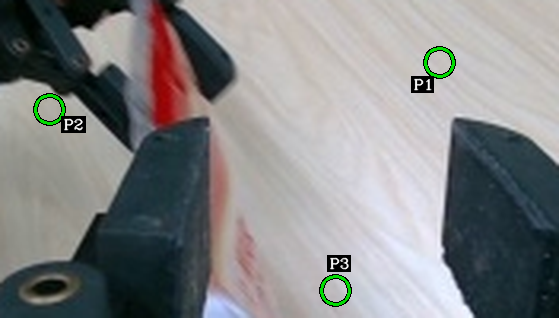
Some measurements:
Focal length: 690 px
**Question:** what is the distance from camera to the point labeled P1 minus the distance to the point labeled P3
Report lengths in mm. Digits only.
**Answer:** 113

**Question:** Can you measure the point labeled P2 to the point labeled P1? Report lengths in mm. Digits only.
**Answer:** 269

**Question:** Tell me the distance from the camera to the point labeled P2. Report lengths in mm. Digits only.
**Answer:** 465

